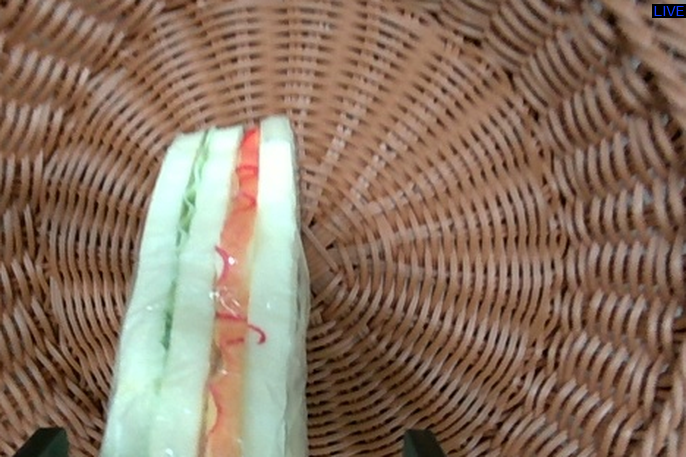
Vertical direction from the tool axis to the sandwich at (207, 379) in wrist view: up
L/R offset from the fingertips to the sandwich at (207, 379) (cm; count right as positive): -0.8
